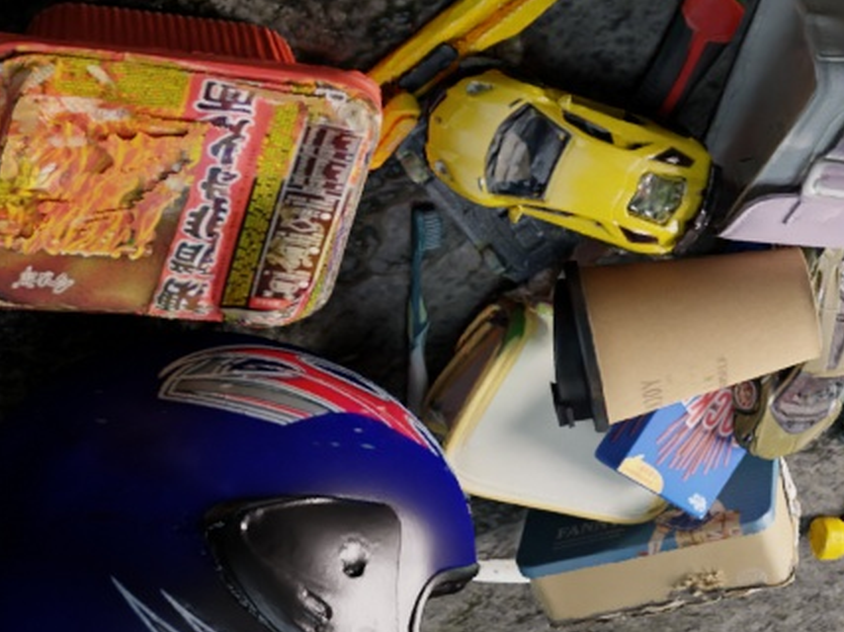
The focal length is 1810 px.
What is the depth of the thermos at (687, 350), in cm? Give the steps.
Edge pixels: (554, 351), (819, 326)
Real size parallel to the image plane ≈ 14.1 cm
Apparent size = sqrt((819 - 554)^2 + (351 - 326)^2) = 266 px
Depth = focal length * real size / apparent size = 1810 * 14.1 / 266 = 95.9 cm
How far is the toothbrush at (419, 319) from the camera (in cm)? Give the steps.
Edge pixels: (427, 205), (415, 409)
Real size parallel to the image plane ≈ 11.5 cm
Apparent size = sqrt((427 - 415)^2 + (409 - 205)^2) = 204 px
Depth = focal length * real size / apparent size = 1810 * 11.5 / 204 = 102.0 cm
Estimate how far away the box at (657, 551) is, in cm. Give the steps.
Edge pixels: (518, 570), (800, 515)
Real size parallel to the image plane ≈ 18.1 cm
Apparent size = sqrt((800 - 518)^2 + (570 - 515)^2) = 287 px
Depth = focal length * real size / apparent size = 1810 * 18.1 / 287 = 114.1 cm
